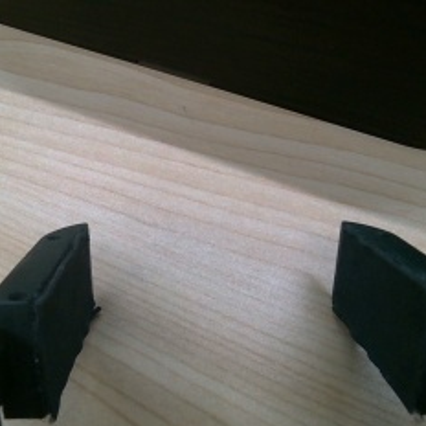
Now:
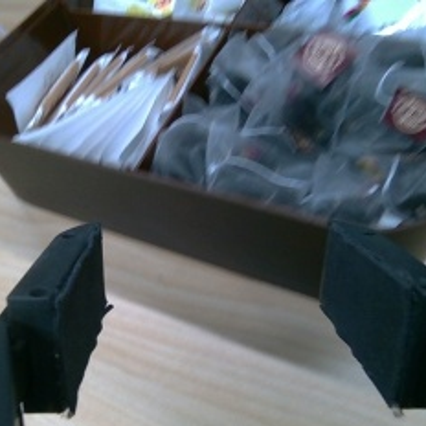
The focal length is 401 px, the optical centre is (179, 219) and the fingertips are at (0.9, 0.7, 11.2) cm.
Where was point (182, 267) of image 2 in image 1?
[216, 99]
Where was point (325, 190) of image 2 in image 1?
out of view
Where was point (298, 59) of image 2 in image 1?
out of view
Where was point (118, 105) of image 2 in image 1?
out of view
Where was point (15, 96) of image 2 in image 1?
out of view
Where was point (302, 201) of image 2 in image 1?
out of view
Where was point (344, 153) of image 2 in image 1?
out of view
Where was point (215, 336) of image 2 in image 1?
[272, 183]
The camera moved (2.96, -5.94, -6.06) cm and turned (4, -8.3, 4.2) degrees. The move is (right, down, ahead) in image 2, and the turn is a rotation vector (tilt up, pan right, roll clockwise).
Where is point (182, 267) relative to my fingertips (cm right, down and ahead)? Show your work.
Same point in image 1: (216, 99)
Lens distortion: small
With the camera's turn undone = (216, 99) rotated by (-4, 8.3, -4.2) degrees = (266, 122)
Shift in y = 122 - 267 = -145 px
Pixels from centre = 122 - 219 = -97 px
Depth = (focal length * move down - pixels from centre * move ahead) / shift = (401 * (-5.94) - (-97) * (-6.06)) / (-145) = (-2381.94 - 587.82) / (-145) = -2969.76 / (-145) = 20.5 cm
Right of the camera = (x - centre x) * depth / focal length = (182 - 179) * 20.5 / 401 = 0.2 cm
Down from the camera = (y - centre y) * depth / focal length = (267 - 219) * 20.5 / 401 = 2.5 cm
From the fingertips = (right, down, depth) - fingertips = (0.2, 2.5, 20.5) - (0.9, 0.7, 11.2) = (-0.7, 1.8, 9.3) cm
Between the fingers? no
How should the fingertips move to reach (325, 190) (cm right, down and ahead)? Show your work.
Same point in image 1: out of view, so can't triangulate
Depth: about 15.8 cm
Right of the camera = (x - centre x) * depth / focal length = (325 - 179) * 15.8 / 401 = 5.8 cm
Down from the camera = (y - centre y) * depth / focal length = (190 - 219) * 15.8 / 401 = -1.1 cm
From the fingertips = (right, down, depth) - fingertips = (5.8, -1.1, 15.8) - (0.9, 0.7, 11.2) = (4.9, -1.8, 4.6) cm
Between the fingers? no
